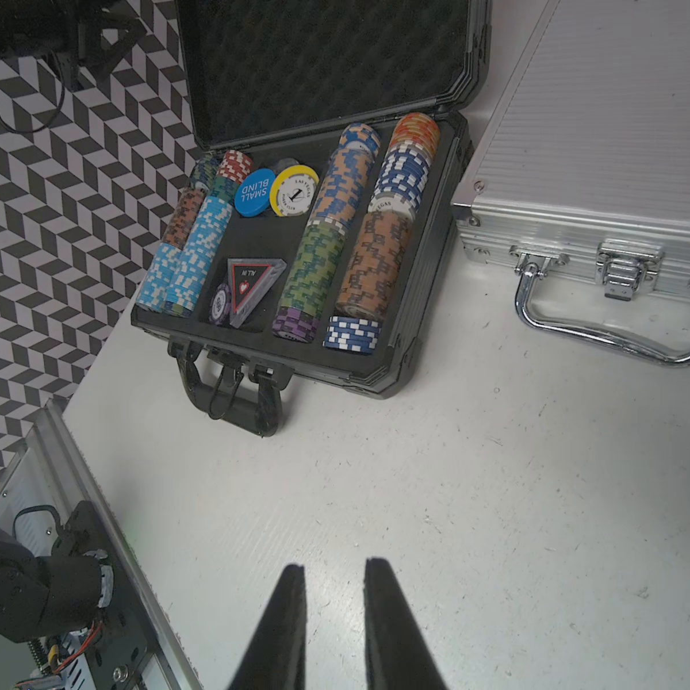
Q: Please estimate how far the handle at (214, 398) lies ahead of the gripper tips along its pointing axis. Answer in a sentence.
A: Measured along the approach axis, the fingertips are short of the handle at (214, 398) by 23 cm.
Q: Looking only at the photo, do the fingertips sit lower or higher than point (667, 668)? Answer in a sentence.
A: The fingertips are higher in the photo.
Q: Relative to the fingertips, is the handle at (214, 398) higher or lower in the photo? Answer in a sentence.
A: In the photo, the handle at (214, 398) appears higher than the fingertips.
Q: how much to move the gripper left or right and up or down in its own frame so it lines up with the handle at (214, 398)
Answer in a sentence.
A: To center the handle at (214, 398) on the tool axis, the gripper moves 8 cm to the left and 10 cm down.
